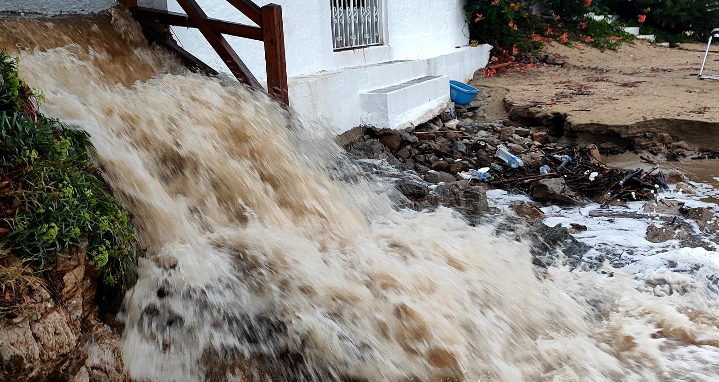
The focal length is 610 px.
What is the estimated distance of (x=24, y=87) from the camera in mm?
3280

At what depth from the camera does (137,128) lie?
422 cm

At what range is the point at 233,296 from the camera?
3.32 meters

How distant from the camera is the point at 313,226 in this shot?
4.31 m

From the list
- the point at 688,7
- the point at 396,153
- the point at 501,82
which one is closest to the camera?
the point at 396,153

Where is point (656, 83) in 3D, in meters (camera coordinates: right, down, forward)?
(5.28, -1.91, 10.88)

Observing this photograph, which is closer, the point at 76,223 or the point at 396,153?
the point at 76,223

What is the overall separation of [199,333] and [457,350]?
54.5 inches

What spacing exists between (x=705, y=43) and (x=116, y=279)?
18.3m

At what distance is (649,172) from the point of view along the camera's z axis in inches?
276

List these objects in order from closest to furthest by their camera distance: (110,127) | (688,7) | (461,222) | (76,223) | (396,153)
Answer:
(76,223) < (110,127) < (461,222) < (396,153) < (688,7)

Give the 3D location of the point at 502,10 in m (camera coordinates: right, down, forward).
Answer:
(3.02, -3.80, 12.93)

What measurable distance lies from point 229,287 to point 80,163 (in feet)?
3.36

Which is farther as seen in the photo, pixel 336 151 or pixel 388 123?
pixel 388 123

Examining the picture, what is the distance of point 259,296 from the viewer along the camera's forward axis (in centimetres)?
334

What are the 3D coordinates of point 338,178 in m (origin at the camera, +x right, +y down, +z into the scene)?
(-0.19, -0.11, 5.39)

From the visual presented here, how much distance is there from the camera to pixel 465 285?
3.95 metres

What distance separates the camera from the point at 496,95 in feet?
36.0

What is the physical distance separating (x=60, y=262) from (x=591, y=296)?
339cm

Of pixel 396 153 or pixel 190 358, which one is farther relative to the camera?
pixel 396 153

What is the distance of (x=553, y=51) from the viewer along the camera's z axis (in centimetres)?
1413

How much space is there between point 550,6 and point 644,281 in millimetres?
12415

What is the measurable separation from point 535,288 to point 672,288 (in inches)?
41.4
